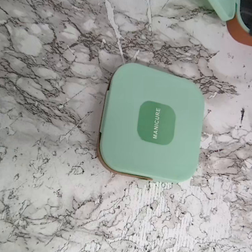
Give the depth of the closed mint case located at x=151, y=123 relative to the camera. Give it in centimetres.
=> 22.6 cm.
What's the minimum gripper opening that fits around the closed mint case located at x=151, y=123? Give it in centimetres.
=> 10.5 cm.
